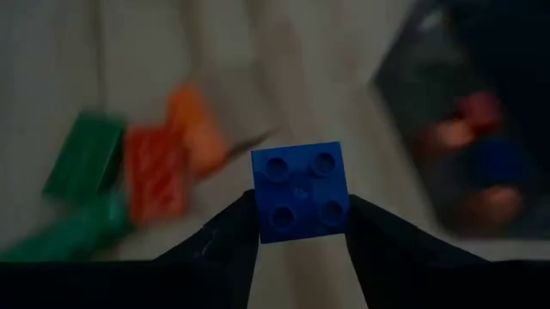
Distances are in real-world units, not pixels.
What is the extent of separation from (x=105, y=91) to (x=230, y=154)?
0.121 m

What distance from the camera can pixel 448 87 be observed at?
299 millimetres

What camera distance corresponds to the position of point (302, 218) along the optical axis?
9.3cm

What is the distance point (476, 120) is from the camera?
0.794 feet

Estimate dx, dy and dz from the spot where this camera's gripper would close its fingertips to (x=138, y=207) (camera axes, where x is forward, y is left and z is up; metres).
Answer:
(0.070, 0.100, -0.015)

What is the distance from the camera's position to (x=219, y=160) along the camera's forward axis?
0.192 meters

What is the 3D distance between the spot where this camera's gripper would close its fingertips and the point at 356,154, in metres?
0.154

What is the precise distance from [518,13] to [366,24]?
0.448 ft

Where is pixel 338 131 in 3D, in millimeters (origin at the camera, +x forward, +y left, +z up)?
(255, -55, 22)

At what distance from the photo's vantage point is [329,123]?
257mm

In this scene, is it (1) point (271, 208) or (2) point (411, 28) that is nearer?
(1) point (271, 208)

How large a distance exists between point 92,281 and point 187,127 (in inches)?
6.71

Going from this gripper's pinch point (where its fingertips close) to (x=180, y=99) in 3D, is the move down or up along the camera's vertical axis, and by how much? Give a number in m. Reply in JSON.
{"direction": "up", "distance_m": 0.060}

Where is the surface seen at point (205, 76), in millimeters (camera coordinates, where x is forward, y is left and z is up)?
(236, 61, 67)

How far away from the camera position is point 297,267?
0.668 feet

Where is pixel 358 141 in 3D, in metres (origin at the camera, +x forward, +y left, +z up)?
(0.255, -0.074, 0.013)

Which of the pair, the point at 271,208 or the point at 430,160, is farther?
the point at 430,160

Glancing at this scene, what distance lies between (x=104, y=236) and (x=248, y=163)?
0.103 metres

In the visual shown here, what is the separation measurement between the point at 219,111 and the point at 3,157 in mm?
156

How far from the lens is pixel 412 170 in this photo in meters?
0.250

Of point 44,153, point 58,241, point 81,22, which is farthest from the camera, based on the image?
point 81,22

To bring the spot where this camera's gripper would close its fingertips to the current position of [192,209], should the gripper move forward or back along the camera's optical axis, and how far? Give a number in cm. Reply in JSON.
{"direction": "forward", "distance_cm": 9.6}

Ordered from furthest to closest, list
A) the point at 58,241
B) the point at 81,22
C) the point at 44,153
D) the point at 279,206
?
1. the point at 81,22
2. the point at 44,153
3. the point at 58,241
4. the point at 279,206

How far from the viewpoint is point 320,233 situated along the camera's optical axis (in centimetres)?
9.2

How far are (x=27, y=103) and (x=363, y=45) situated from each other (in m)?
0.312

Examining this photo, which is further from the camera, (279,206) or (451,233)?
(451,233)

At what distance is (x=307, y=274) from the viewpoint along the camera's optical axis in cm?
20.3
